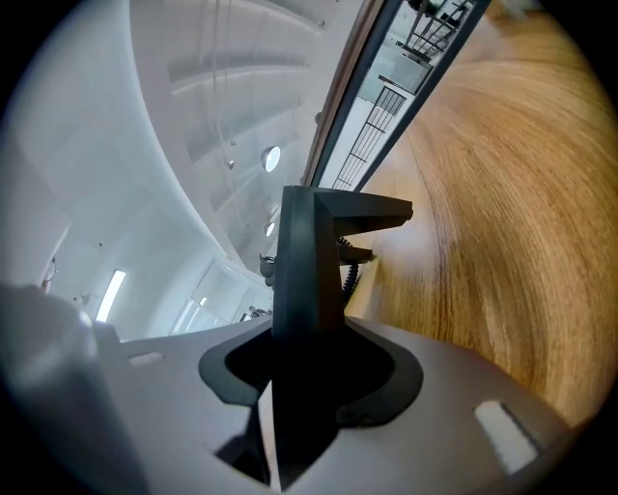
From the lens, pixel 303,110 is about 4.0 m away.
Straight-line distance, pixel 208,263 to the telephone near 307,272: 3.6 m.
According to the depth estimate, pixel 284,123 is 3.8 m from the camera.
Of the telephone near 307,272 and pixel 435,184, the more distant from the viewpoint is pixel 435,184.
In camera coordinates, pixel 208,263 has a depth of 2.9 m.
